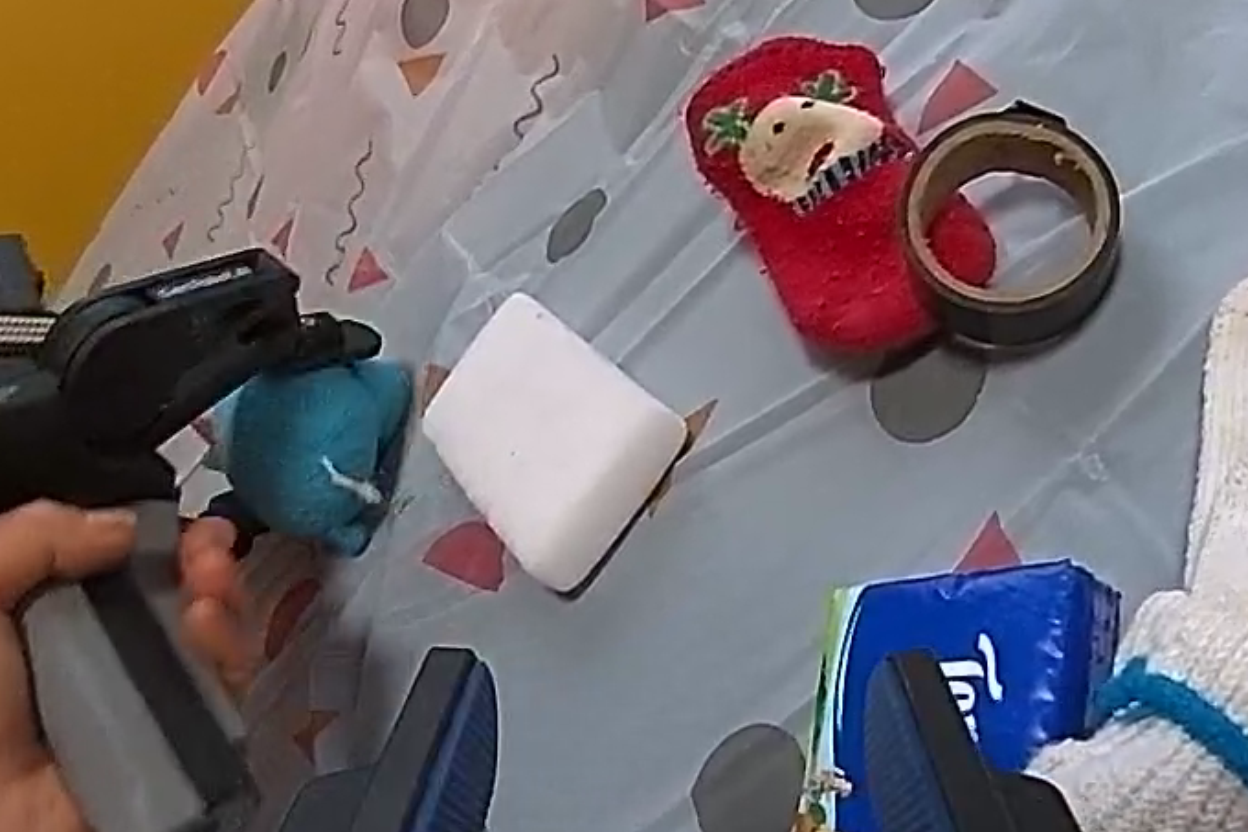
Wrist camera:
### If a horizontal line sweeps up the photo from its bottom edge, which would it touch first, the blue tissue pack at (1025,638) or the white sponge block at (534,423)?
The blue tissue pack.

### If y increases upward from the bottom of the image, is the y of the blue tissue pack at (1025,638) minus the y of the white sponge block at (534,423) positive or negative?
Negative.

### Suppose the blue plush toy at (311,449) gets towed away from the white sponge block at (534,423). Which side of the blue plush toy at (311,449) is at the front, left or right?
Left.

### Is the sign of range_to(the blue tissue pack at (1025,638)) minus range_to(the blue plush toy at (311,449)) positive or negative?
Negative.

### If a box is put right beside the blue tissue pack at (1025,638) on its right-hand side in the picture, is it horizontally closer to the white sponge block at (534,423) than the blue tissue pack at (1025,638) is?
No.

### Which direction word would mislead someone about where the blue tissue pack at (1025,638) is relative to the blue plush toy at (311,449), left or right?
Left.

